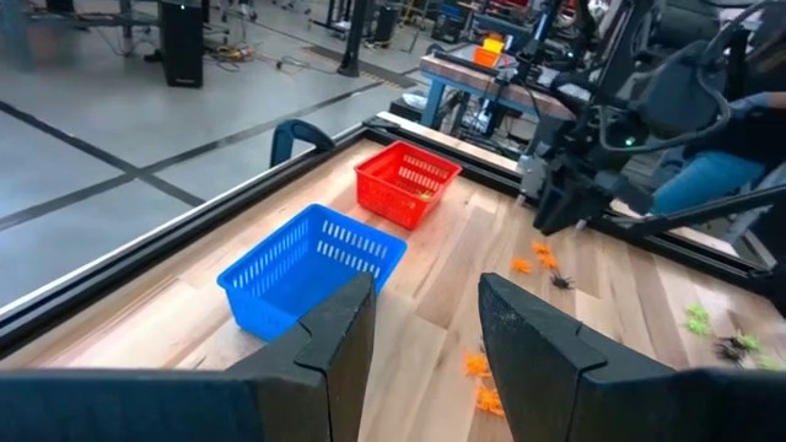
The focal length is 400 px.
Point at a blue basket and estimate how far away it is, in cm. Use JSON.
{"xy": [323, 247], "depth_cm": 43.9}
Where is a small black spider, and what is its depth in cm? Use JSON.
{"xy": [563, 283], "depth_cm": 52.0}
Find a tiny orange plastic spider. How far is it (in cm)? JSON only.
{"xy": [520, 264], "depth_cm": 53.5}
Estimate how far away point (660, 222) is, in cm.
65.0
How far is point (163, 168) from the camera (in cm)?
204.9
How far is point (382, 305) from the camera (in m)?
0.411
